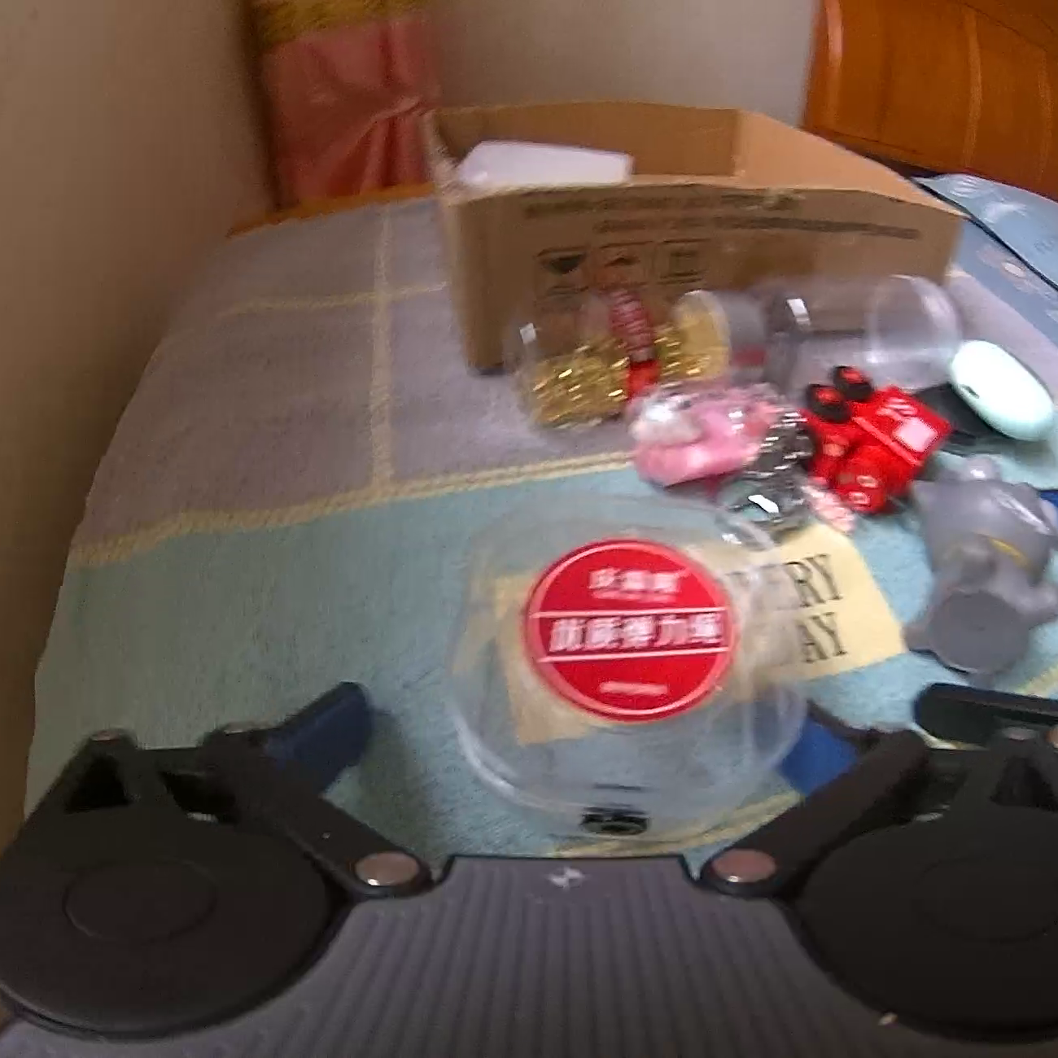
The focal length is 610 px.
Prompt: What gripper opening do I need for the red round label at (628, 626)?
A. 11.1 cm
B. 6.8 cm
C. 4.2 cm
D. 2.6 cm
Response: C

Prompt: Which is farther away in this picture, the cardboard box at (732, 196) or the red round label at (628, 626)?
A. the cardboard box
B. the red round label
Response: A

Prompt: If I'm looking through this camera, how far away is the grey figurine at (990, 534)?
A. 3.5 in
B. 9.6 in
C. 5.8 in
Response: C

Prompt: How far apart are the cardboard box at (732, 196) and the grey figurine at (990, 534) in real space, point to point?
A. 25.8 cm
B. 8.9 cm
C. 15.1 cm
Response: C

